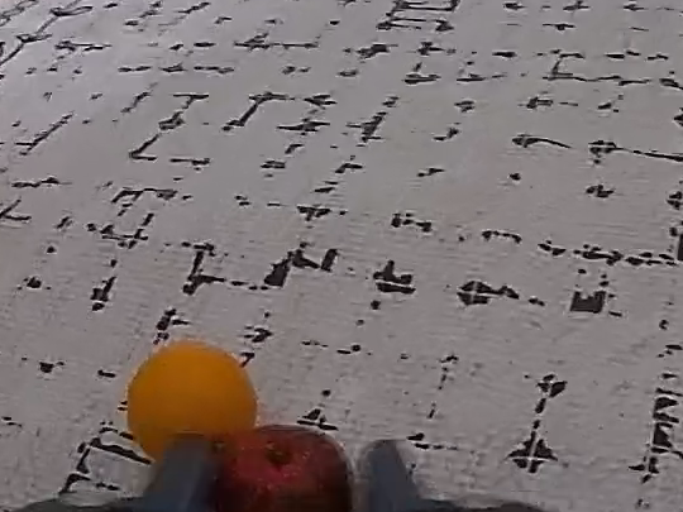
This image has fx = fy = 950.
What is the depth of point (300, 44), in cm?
33.0
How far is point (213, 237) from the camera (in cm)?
23.7
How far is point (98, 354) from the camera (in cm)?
21.3
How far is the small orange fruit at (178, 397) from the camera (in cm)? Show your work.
Physical size ≈ 2.4 cm
Opposite edges: (125, 412), (248, 378)
Size in the image = √((248 - 125)² + (412 - 378)²) = 128 px
Depth = focal length · physical size / size in the image = 950 · 2.4 / 128 = 17.8 cm
